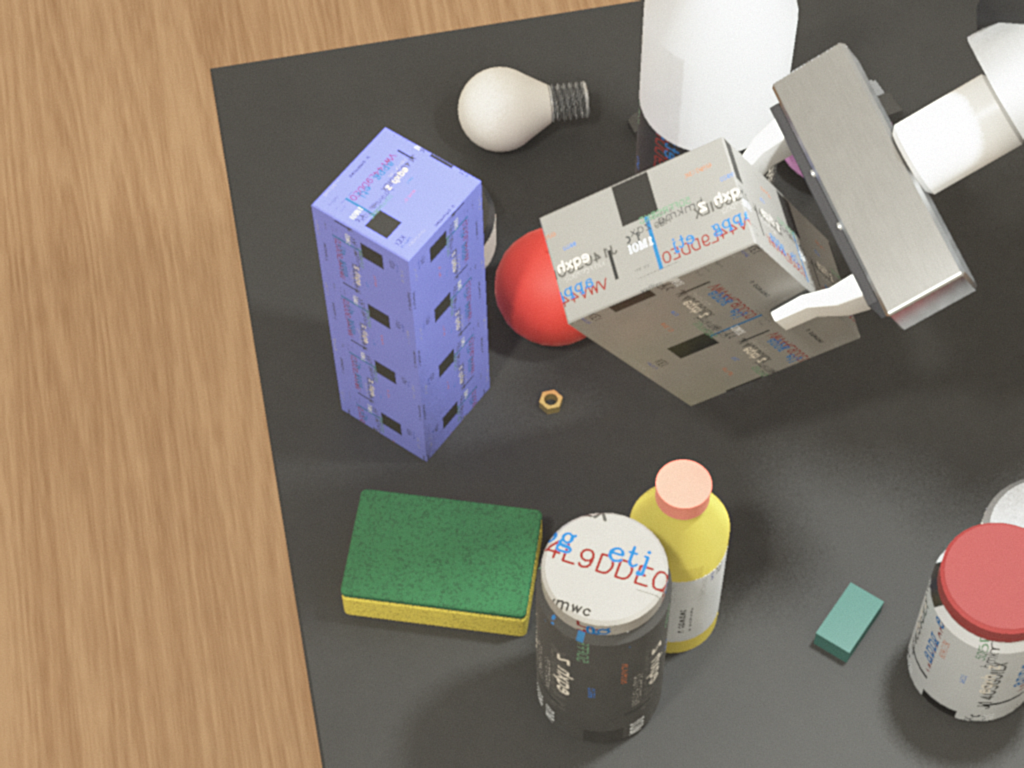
[request] What's the range from the camera to the sponge seen at (442, 562) (m)?
[reply] 1.29
[request] How far does the camera sit from the box seen at (405, 291) (m)?
[reply] 1.21
[request] camera to the bulb seen at (515, 107) distance pls
[m]
[reply] 1.45
[request] depth from camera for the block seen at (848, 622)
[m]
[reply] 1.29
